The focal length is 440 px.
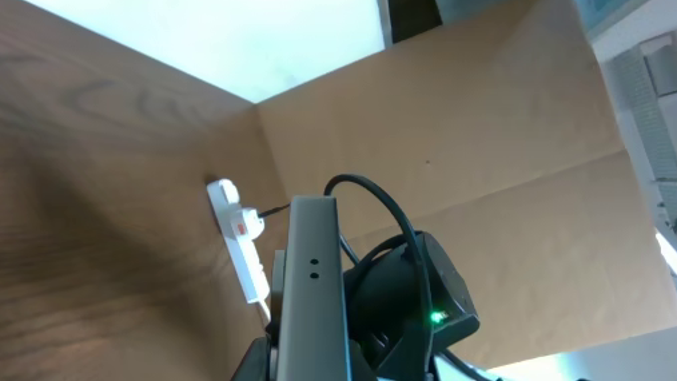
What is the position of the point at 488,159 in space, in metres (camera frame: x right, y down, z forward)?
(0.347, -0.071, 1.030)

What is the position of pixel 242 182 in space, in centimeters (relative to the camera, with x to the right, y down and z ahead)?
(-19.3, -1.6, 86.5)

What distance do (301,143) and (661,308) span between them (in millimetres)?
908

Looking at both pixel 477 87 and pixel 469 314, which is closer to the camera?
pixel 469 314

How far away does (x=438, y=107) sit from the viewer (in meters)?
1.048

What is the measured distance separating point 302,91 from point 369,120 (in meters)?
0.188

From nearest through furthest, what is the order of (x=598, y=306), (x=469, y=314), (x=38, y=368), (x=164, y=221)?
(x=469, y=314) < (x=38, y=368) < (x=164, y=221) < (x=598, y=306)

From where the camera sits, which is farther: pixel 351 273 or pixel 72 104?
pixel 72 104

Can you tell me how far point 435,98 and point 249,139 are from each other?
45.1 centimetres

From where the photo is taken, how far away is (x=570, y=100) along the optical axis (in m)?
0.995

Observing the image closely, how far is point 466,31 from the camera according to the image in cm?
103.1

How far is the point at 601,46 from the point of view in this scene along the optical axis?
8.884 feet

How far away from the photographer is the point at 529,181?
101.6 cm

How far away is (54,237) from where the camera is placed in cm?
37.2

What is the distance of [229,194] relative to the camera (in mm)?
703

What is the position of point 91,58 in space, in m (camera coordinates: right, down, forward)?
(-0.302, -0.162, 0.520)

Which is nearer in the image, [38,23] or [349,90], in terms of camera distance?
[38,23]

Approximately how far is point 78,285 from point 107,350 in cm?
6.6

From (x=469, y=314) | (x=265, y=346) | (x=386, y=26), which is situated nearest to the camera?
(x=265, y=346)

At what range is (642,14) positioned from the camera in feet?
7.628

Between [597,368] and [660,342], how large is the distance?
1.399 ft

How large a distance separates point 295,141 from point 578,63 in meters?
0.671

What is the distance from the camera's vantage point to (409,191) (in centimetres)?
106.7
